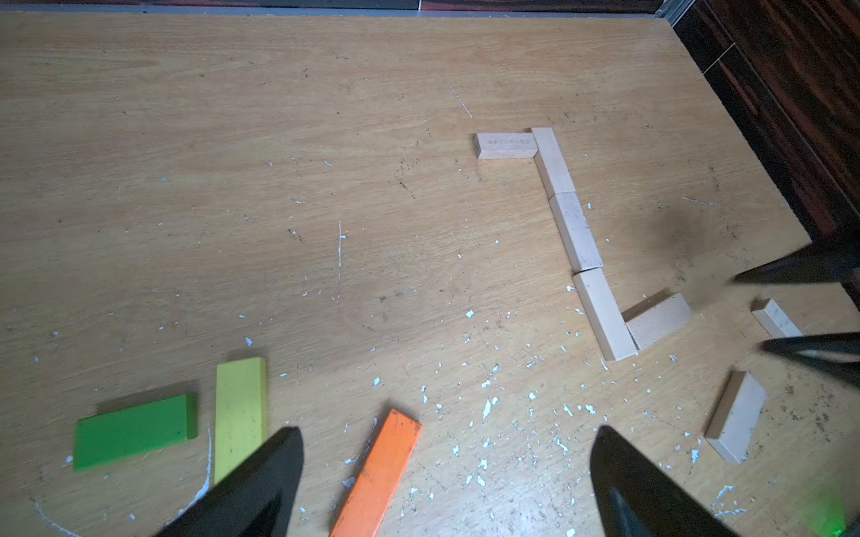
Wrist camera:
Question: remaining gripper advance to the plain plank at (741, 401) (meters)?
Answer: Roughly 0.162 m ahead of the tips.

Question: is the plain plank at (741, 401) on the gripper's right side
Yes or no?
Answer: yes

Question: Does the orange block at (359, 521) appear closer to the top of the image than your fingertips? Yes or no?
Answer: No.

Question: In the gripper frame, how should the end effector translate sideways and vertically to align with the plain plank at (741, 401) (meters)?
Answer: To center the plain plank at (741, 401) on the tool axis, the gripper moves 0.318 m right and 0.170 m down.

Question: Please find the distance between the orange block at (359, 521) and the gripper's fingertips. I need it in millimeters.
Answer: The fingertips are 174 mm from the orange block at (359, 521).

